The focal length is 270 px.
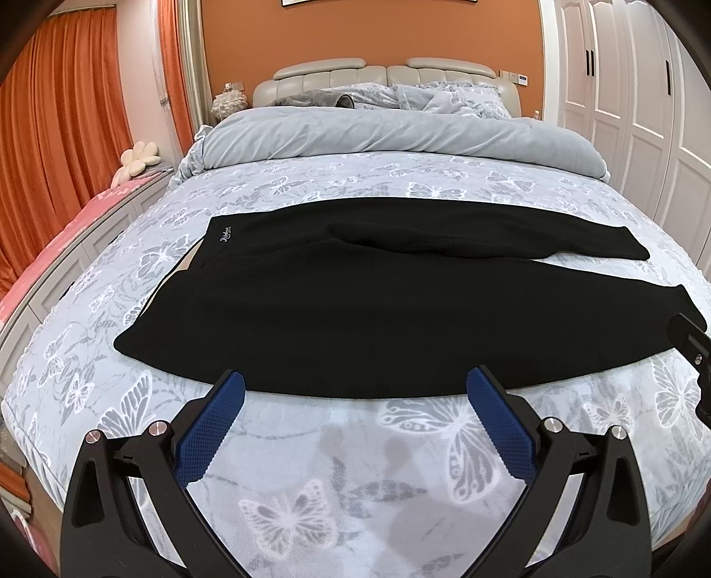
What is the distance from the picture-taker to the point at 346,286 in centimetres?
29.8

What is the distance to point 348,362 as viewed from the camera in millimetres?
234

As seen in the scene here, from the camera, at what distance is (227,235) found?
43.6cm

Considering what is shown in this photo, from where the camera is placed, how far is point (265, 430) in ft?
0.638

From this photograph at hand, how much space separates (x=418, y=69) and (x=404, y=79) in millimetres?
144

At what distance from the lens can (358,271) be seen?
313mm

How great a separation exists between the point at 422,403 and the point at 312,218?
1.104 ft

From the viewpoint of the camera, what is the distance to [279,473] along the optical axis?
0.545 ft

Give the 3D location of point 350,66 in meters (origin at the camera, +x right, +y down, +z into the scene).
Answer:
(-0.019, -1.485, 1.380)

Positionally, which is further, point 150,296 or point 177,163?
point 177,163

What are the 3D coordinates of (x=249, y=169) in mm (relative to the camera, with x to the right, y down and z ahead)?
(-364, -420, 848)

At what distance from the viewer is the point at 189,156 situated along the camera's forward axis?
2.920 ft

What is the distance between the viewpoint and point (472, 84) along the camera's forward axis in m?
1.271

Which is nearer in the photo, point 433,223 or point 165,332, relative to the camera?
point 165,332

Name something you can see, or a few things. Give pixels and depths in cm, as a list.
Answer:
- black pants (378,311): 27.1 cm
- small pale logo (226,234): 43.9 cm
- white flower-shaped cushion (137,158): 147.3 cm
- wide bed (310,466): 17.1 cm

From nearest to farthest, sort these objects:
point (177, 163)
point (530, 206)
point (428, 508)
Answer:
point (428, 508), point (530, 206), point (177, 163)

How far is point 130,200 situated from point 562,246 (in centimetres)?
202.9

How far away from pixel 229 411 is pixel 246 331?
0.183m
